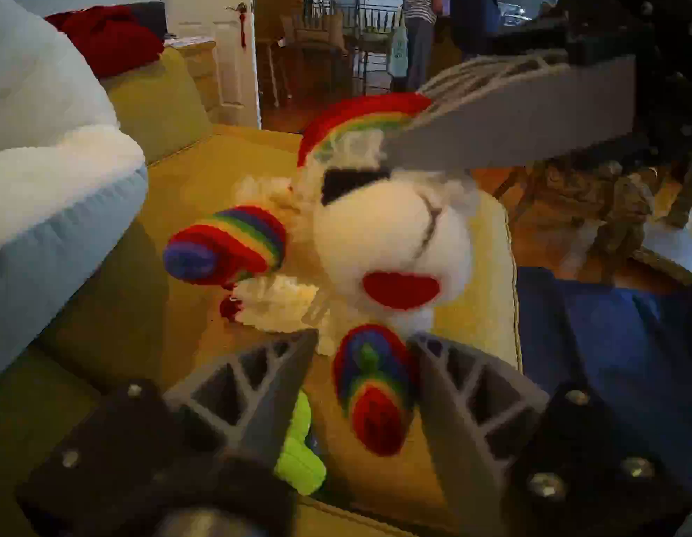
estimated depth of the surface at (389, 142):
0.087 m
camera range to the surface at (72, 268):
0.241 m
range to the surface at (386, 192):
0.075 m
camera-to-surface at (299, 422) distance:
0.273 m
